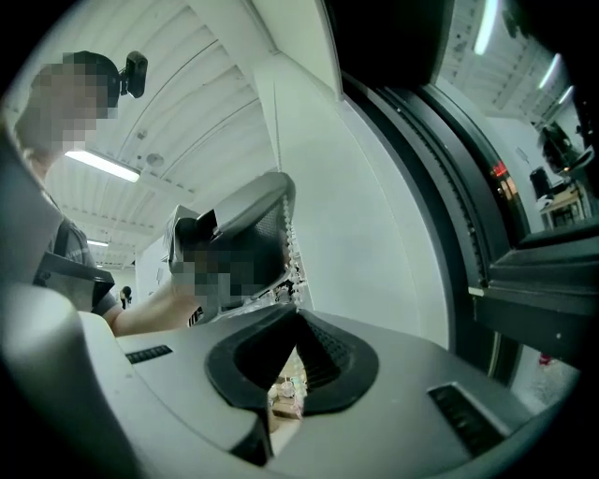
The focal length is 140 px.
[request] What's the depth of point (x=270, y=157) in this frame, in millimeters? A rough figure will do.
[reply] 1769 millimetres
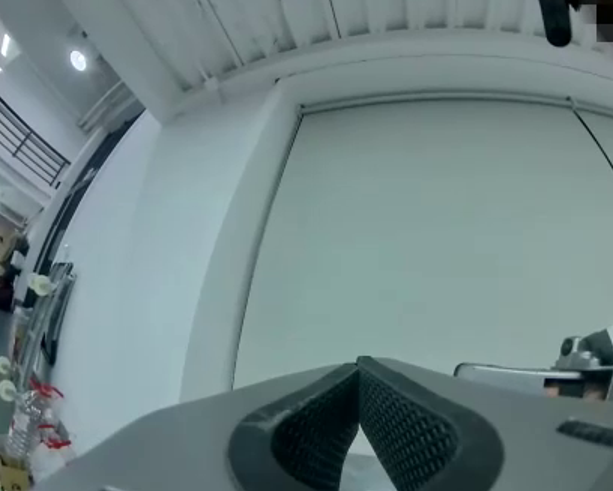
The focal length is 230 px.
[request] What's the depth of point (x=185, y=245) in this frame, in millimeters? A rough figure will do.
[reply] 816 millimetres
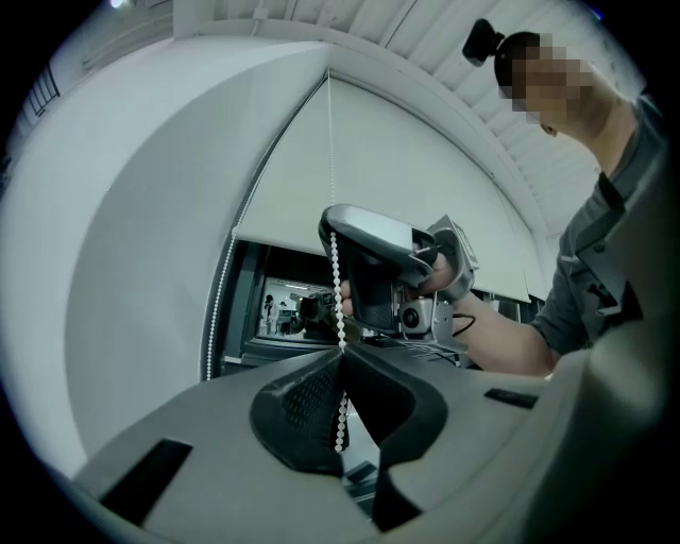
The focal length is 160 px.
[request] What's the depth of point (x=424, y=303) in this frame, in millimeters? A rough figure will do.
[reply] 150 millimetres
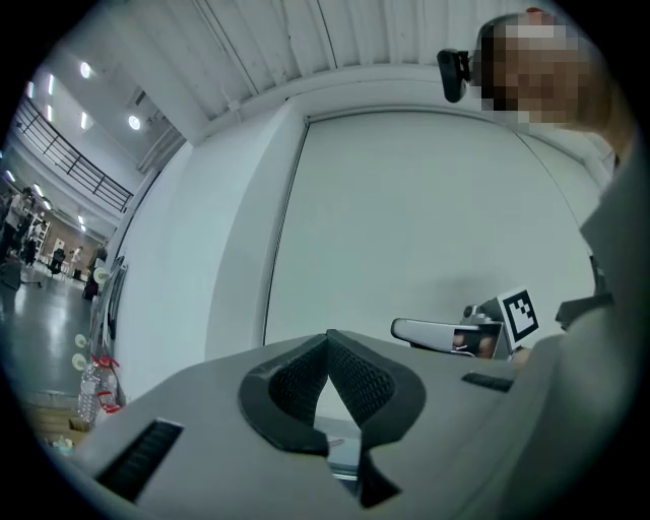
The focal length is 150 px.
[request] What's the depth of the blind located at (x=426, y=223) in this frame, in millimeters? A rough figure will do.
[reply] 458 millimetres
